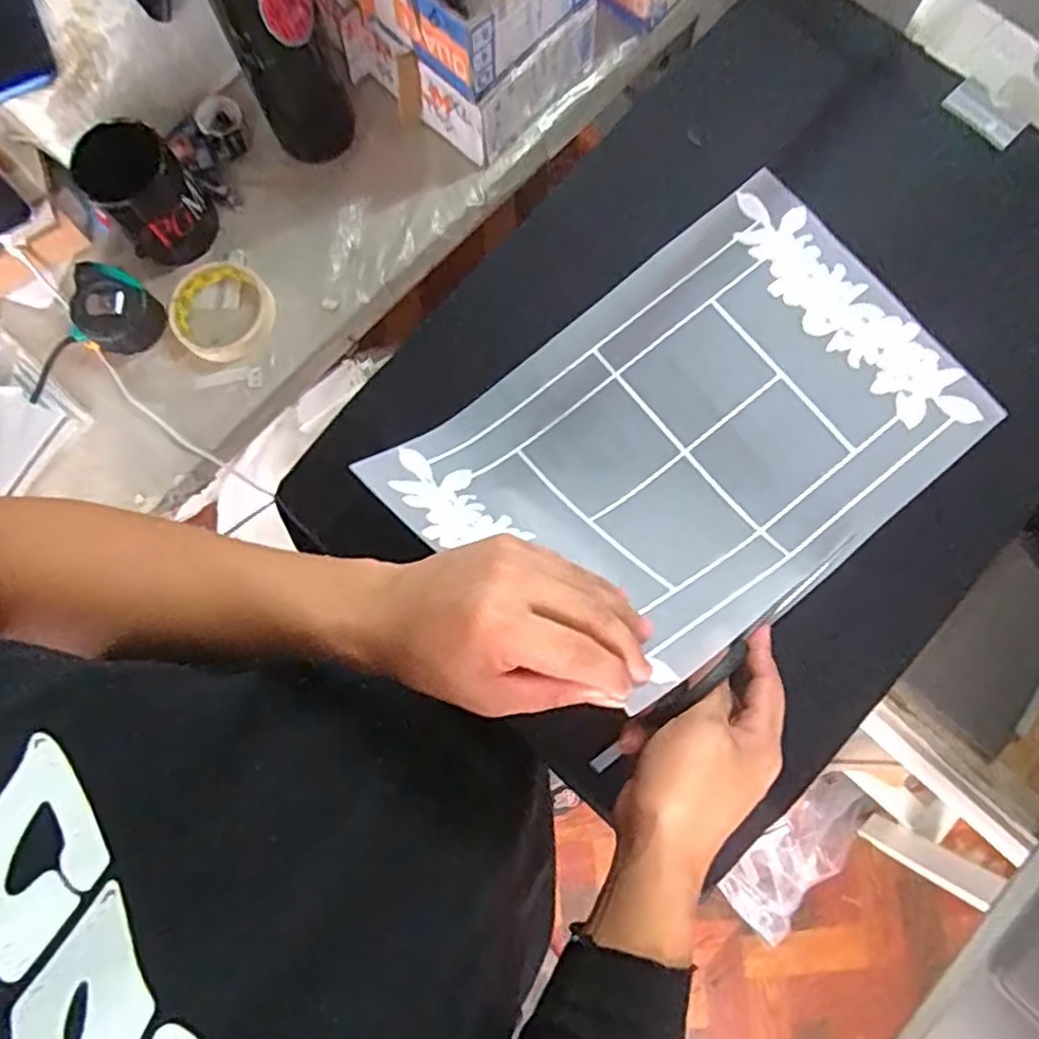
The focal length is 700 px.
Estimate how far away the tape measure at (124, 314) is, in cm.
64.5
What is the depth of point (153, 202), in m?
0.583
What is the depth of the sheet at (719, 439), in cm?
45.0
